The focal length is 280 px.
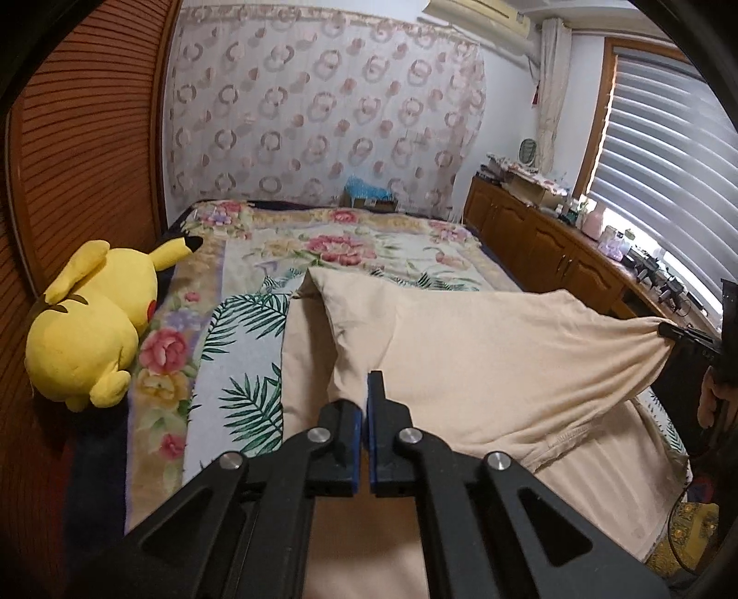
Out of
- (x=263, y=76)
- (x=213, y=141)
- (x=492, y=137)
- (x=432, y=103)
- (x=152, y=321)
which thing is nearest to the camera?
(x=152, y=321)

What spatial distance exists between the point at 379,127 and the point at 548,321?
191.5cm

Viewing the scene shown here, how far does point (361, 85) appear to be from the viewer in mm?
1483

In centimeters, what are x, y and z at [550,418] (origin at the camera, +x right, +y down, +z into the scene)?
(14.0, 8.5, 17.0)

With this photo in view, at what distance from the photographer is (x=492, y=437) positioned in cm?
15.4

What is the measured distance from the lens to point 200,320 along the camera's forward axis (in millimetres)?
574

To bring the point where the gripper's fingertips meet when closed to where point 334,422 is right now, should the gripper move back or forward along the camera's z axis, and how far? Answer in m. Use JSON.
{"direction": "back", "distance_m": 0.041}

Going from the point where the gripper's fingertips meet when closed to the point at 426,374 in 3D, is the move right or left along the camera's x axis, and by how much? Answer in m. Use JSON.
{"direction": "right", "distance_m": 0.041}

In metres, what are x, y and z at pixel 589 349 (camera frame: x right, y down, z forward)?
(0.240, 0.047, 0.233)

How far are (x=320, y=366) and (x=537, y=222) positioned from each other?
177.6cm

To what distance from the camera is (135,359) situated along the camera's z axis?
1.358ft

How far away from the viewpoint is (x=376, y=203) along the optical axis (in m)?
1.824

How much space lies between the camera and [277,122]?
1511 millimetres

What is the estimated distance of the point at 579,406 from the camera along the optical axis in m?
0.176

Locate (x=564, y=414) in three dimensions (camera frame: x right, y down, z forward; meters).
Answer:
(0.156, 0.085, 0.171)

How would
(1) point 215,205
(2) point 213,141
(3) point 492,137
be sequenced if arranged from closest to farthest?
1. (1) point 215,205
2. (2) point 213,141
3. (3) point 492,137

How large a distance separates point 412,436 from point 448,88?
7.426ft

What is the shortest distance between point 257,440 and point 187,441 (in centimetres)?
6.0

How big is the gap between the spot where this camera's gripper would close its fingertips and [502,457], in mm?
76

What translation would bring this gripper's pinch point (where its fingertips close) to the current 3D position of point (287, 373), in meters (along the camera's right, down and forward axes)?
(-0.070, 0.026, 0.113)

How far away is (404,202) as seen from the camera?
79.55 inches

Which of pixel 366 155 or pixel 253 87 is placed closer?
pixel 253 87

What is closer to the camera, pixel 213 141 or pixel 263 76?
pixel 263 76

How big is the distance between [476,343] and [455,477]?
17.4 centimetres

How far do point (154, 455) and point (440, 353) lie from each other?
471mm

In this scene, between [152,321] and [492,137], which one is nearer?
[152,321]

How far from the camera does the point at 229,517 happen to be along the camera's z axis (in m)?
0.048
